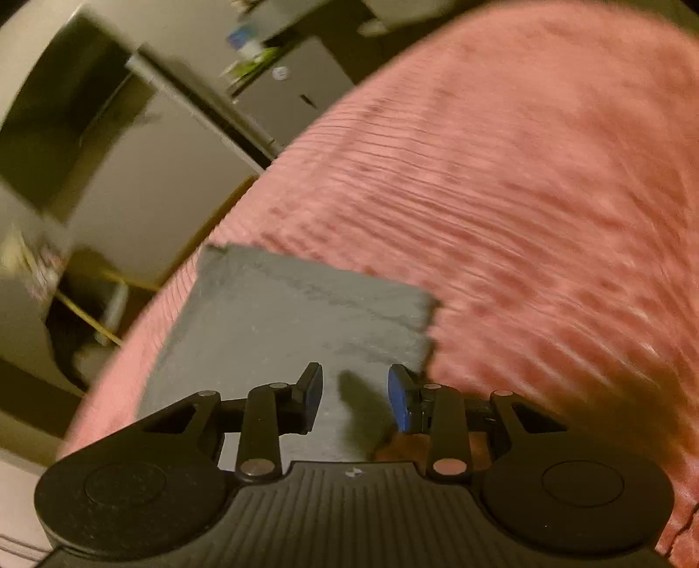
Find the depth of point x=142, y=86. Approximately 43.7in.
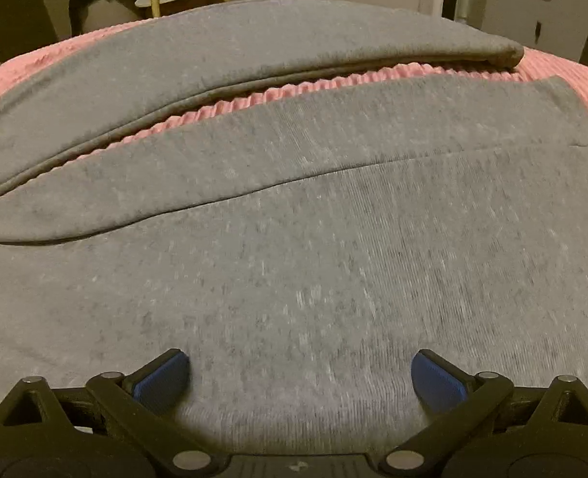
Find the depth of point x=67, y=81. Approximately 13.1in.
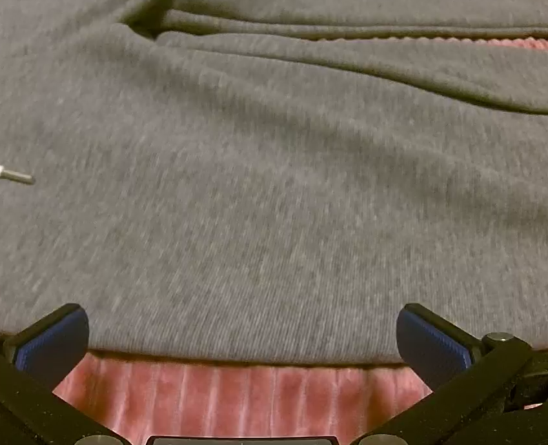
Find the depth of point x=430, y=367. Approximately 4.5in.
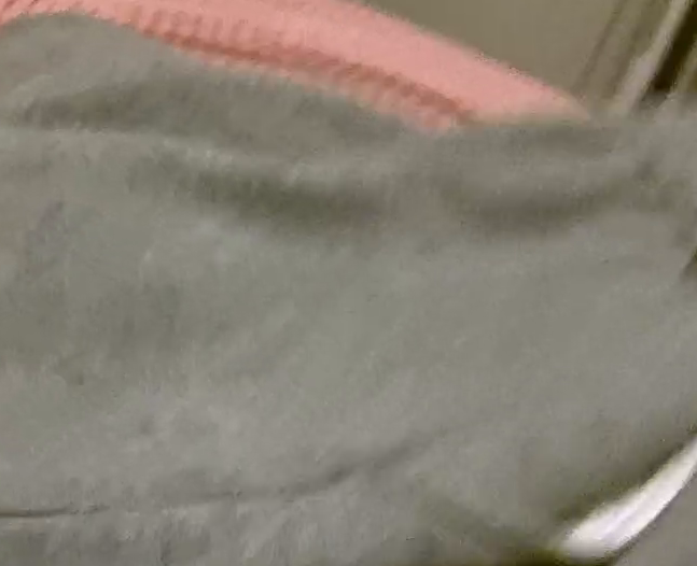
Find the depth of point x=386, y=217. Approximately 9.1in.
